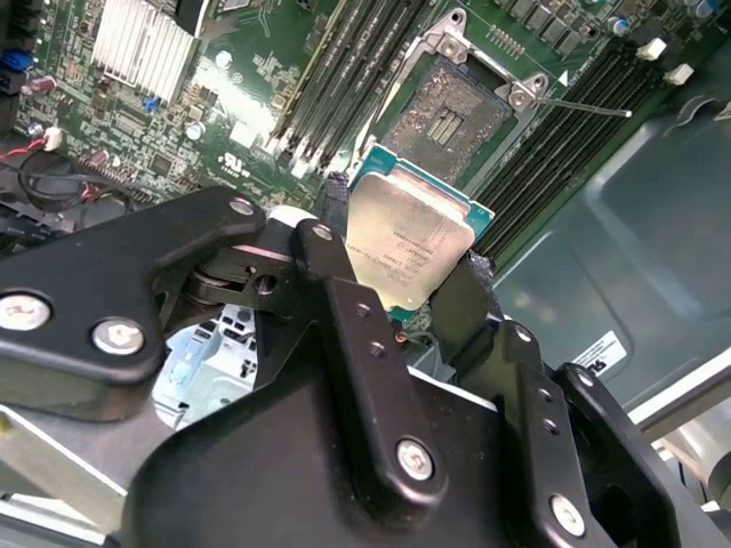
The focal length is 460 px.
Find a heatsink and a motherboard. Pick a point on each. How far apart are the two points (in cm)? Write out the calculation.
Heatsink: pixel (143, 50), depth ≈ 23.5 cm
Motherboard: pixel (263, 97), depth ≈ 25.3 cm
Difference across the image ≈ 6.2 cm
Depth difference = 25.3 - 23.5 = 1.8 cm
Straight-line distance = √(difference across the image² + depth difference²) = √(6.2² + 1.8²) = 6.5 cm
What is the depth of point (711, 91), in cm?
22.1
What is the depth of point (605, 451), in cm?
9.6
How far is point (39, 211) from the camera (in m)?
0.281
